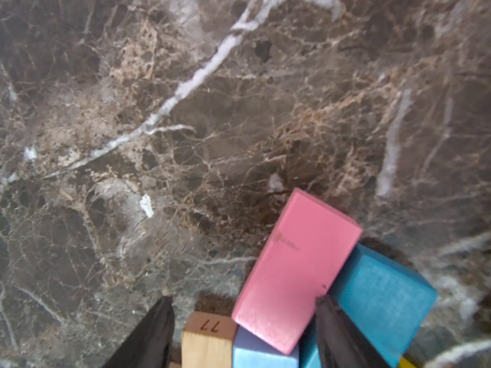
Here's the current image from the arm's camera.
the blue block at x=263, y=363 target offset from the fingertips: Right 8 mm / down 31 mm / back 1 mm
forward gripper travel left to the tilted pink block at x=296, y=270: 10 mm
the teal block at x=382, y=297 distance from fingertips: 54 mm
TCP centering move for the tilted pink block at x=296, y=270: Right 21 mm / up 10 mm
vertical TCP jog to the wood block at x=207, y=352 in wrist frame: Down 32 mm
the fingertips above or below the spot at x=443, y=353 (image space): Above
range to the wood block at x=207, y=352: 112 mm
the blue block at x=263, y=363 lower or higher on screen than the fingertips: Lower
